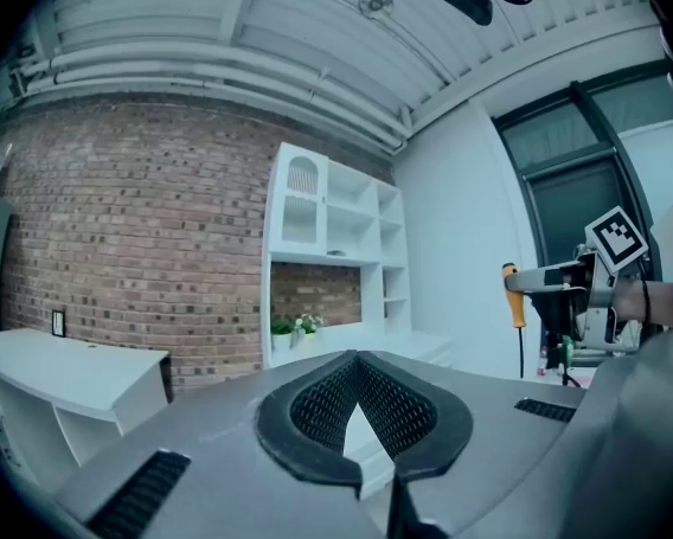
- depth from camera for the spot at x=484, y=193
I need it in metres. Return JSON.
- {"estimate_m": 1.03}
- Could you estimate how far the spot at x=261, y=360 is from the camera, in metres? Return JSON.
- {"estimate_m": 1.02}
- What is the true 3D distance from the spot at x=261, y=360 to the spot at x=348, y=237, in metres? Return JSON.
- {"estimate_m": 1.05}
